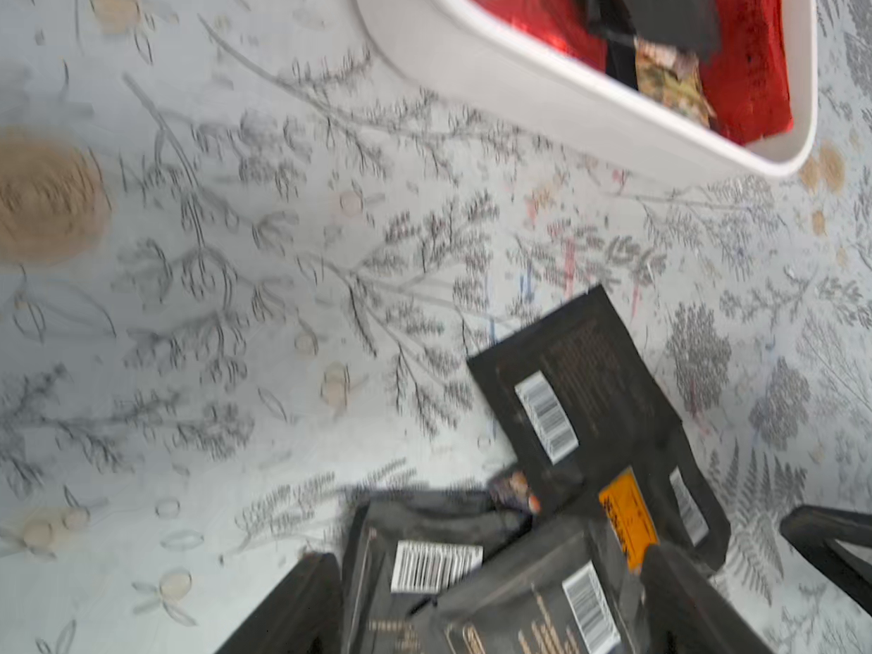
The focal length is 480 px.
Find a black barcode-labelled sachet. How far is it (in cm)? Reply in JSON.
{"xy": [542, 405], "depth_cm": 22.0}
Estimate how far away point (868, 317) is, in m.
0.40
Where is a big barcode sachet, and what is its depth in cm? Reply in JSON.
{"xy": [584, 414], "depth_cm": 22.6}
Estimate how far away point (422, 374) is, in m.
0.20
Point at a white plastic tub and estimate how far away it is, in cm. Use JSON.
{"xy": [449, 44], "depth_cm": 16.9}
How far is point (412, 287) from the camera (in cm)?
20.2
